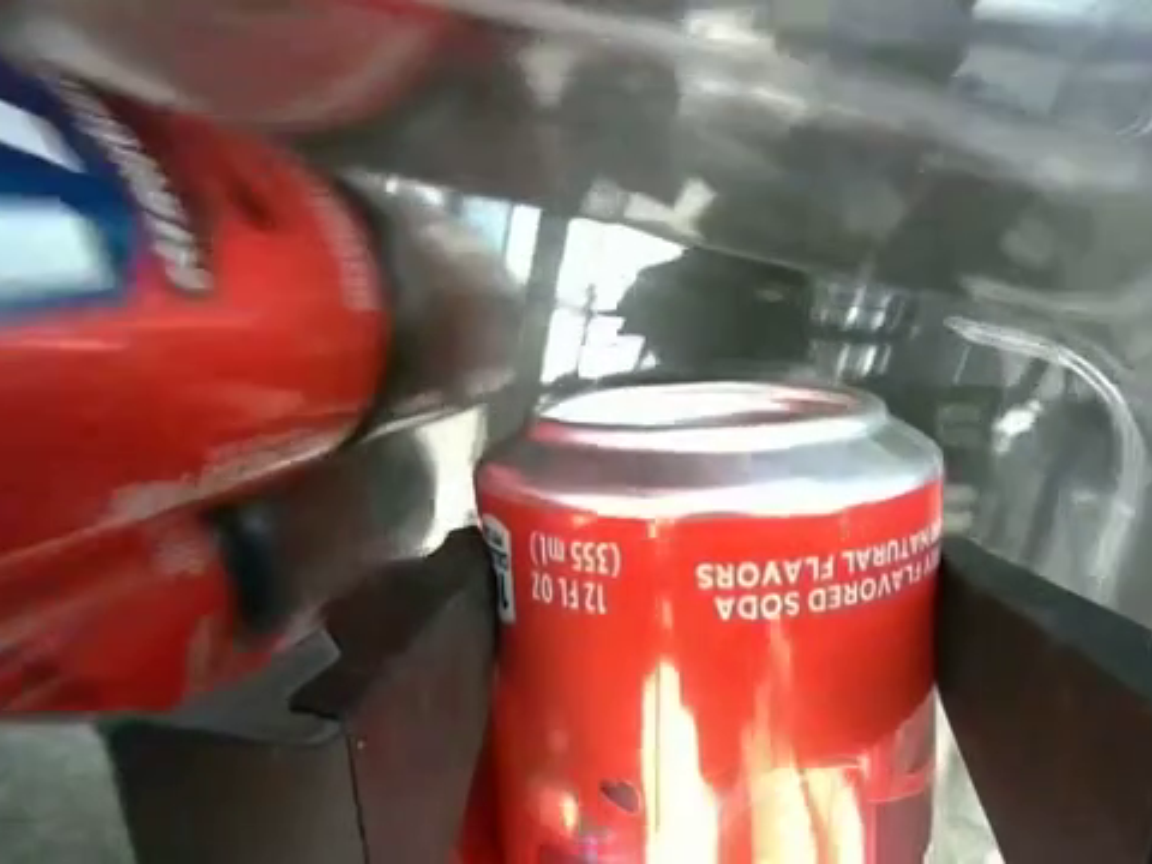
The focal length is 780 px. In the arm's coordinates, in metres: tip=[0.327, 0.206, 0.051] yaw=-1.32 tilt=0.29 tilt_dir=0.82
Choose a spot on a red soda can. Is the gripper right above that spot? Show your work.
Red soda can: pixel (706, 598)
Going straight down, the gripper lands at: (715, 575)
Offset right in the picture ~ 0.001 m
Offset up in the picture ~ 0.007 m, ignoring height (the point only appears below the landing spot because of the viewpoint)
Picture right, in the arm's axes = (cos(yaw), sin(yaw)) = (cos(-1.32), sin(-1.32)) = (0.248, -0.969)
Picture up, in the arm's axes = (-sin(yaw), cos(yaw)) = (0.969, 0.248)
Move = offset right * picture right + offset up * picture up = 0.001 * (0.248, -0.969) + 0.007 * (0.969, 0.248) = (0.007, 0.001) m
Target = tip + move = (0.327, 0.206) + (0.007, 0.001) = (0.334, 0.207) m
Length of the move = sqrt(0.007**2 + 0.001**2) = 0.007 m
Lined up (within 0.02 m)? 0.007 < 0.02, so yes
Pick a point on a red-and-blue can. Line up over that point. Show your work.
Red-and-blue can: pixel (85, 361)
Going straight down, the gripper lands at: (715, 575)
Offset right in the picture ~ -0.064 m
Offset up in the picture ~ 0.030 m
Picture right, in the arm's axes = (cos(yaw), sin(yaw)) = (cos(-1.32), sin(-1.32)) = (0.248, -0.969)
Picture up, in the arm's axes = (-sin(yaw), cos(yaw)) = (0.969, 0.248)
Move = offset right * picture right + offset up * picture up = -0.064 * (0.248, -0.969) + 0.030 * (0.969, 0.248) = (0.013, 0.069) m
Target = tip + move = (0.327, 0.206) + (0.013, 0.069) = (0.340, 0.275) m
Length of the move = sqrt(0.013**2 + 0.069**2) = 0.070 m
Lined up already (within 0.02 m)? 0.070 >= 0.02, so no
